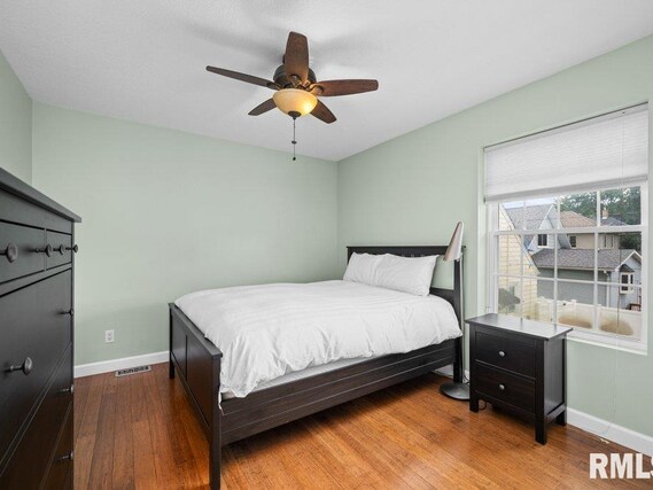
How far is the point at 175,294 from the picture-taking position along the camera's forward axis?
3614 millimetres

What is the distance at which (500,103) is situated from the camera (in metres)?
2.77

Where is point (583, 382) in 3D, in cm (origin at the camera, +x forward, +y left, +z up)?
(226, -181, -97)

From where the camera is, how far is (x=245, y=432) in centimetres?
185

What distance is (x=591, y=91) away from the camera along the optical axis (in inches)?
88.0

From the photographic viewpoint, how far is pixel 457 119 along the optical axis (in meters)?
3.13

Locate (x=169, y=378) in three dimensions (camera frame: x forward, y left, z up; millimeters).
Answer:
(3105, 1485, -1259)

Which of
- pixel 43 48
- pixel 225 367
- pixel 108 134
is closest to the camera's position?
pixel 225 367

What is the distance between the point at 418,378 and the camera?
3132 millimetres

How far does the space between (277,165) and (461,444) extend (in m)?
3.60

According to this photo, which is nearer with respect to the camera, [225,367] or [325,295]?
[225,367]

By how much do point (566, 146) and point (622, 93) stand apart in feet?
1.40

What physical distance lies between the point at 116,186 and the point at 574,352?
4266 mm

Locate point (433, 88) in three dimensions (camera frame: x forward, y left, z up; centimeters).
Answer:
(267, -88, 129)

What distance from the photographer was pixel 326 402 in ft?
7.09

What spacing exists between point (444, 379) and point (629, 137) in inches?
93.9

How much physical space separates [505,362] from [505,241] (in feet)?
3.65

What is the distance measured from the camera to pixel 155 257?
352 centimetres

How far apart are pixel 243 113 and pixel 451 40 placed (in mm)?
1948

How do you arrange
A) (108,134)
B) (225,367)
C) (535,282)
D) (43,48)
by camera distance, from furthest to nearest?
(108,134)
(535,282)
(43,48)
(225,367)

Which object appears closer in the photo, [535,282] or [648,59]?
[648,59]

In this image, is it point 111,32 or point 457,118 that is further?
point 457,118

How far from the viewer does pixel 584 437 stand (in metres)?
2.14
